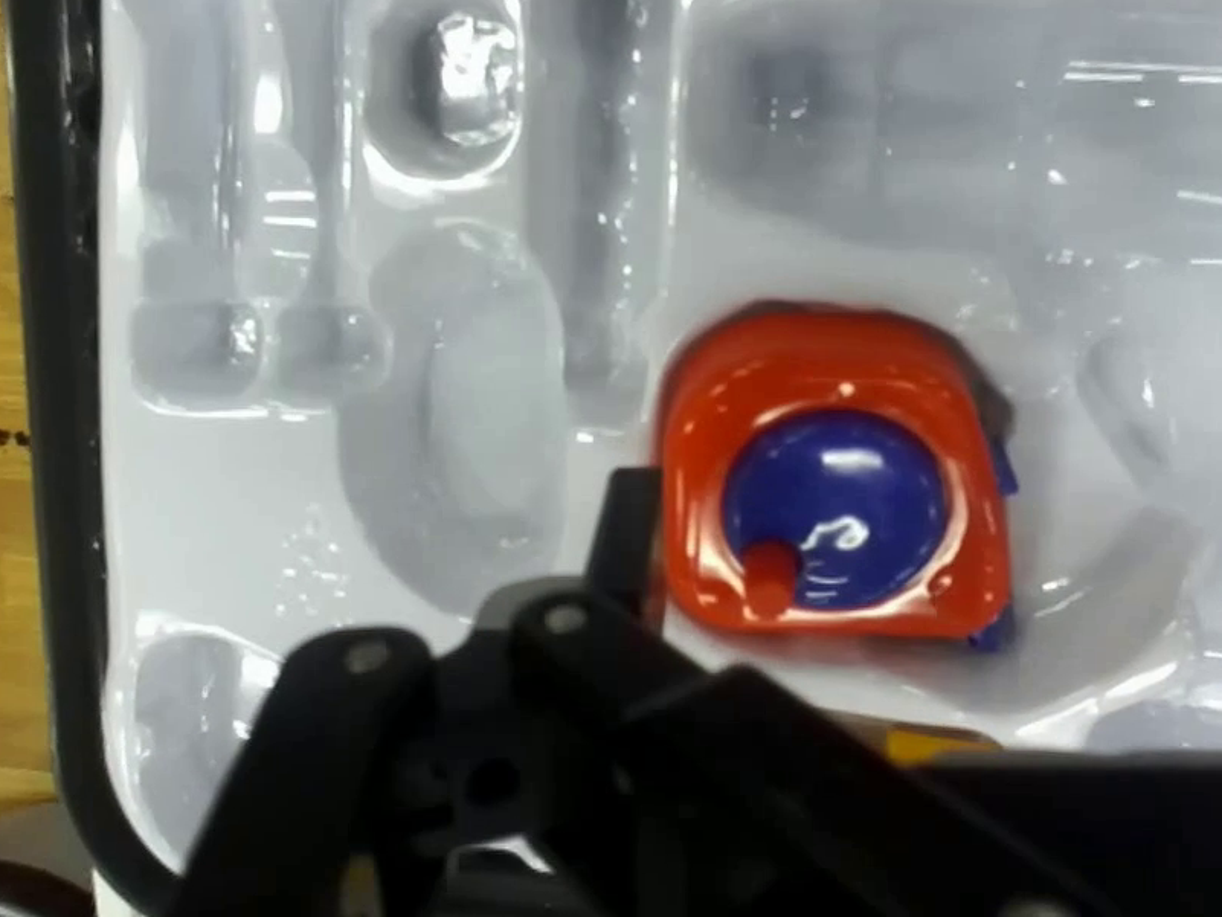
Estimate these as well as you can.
Edge to edge, how wide is the blue dial? Reply in plain English.
About 34 mm across.
how far away is the blue dial at (x=833, y=475) from the black toolbox at (x=40, y=354)
Reply in plain English.
roughly 147 mm
Tell me how far into the scene the black toolbox sits, measured from the camera. Reply in plain English.
203 mm, roughly.
